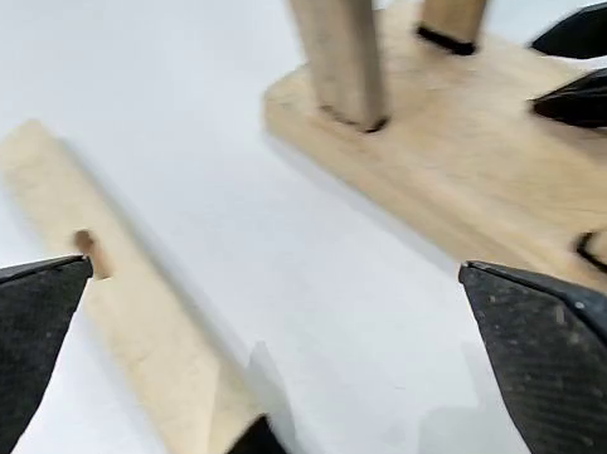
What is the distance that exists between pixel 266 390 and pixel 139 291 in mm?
70

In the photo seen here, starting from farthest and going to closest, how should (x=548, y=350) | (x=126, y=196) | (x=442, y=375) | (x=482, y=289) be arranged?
(x=126, y=196) > (x=442, y=375) > (x=482, y=289) > (x=548, y=350)

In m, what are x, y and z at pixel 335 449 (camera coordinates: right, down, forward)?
(0.013, 0.087, 0.145)

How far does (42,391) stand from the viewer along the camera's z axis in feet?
0.252

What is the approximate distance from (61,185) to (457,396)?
216mm

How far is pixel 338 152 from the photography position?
0.217 metres

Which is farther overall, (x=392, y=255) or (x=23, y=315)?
(x=392, y=255)

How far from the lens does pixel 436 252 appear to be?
0.637ft

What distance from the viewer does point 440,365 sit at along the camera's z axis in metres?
0.162

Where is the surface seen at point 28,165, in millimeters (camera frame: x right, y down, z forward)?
(-153, -34, 207)

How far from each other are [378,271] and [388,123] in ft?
0.279

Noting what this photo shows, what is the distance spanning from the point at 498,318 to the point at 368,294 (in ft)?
0.328

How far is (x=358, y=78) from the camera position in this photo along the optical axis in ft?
0.637

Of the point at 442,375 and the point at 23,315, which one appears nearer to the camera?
the point at 23,315

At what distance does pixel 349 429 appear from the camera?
149mm

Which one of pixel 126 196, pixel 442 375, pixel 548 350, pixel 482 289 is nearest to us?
pixel 548 350

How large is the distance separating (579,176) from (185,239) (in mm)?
200

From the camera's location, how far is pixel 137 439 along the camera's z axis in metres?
0.146

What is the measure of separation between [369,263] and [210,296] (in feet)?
0.263

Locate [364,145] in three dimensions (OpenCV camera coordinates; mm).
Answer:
(33, -44, 211)

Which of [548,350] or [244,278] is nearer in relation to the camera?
[548,350]

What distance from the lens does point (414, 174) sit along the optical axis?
19.9cm

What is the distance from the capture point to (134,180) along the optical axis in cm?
22.0
